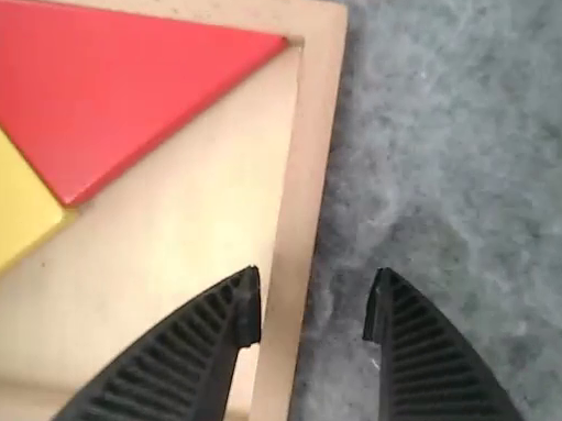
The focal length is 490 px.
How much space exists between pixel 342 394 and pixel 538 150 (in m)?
0.083

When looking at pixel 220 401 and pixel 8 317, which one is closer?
pixel 220 401

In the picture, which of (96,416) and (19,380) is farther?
(19,380)

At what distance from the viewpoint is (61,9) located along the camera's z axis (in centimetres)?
12.2

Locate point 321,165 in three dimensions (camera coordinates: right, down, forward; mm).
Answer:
(10, -11, 125)

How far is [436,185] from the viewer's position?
12.9cm

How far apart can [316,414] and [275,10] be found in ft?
0.351

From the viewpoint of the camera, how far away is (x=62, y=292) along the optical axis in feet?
0.445

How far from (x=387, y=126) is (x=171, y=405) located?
8.5cm

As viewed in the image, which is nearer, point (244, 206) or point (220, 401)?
point (220, 401)

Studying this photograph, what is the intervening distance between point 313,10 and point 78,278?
93 mm

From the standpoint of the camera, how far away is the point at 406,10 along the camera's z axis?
0.418 feet

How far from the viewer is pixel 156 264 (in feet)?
0.439

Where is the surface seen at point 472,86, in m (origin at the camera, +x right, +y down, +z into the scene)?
(0.050, -0.032, 0.128)

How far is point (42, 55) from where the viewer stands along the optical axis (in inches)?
4.83

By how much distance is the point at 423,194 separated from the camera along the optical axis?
130 millimetres

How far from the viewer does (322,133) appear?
12.3 cm

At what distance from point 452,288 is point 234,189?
6.4 cm

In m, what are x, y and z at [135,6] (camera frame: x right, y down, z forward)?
(-0.035, -0.050, 0.122)

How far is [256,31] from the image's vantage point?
0.401 ft

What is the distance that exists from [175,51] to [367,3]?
2.00 inches
